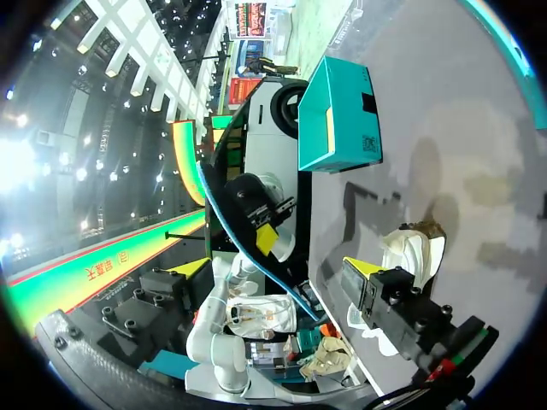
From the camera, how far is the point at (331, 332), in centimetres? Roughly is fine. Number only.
188
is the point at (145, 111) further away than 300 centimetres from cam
Yep
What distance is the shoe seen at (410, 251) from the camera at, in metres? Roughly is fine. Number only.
0.21
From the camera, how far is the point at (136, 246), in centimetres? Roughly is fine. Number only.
459
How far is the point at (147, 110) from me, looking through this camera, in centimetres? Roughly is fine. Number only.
478
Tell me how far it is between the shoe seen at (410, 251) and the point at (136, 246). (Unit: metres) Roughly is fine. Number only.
6.81
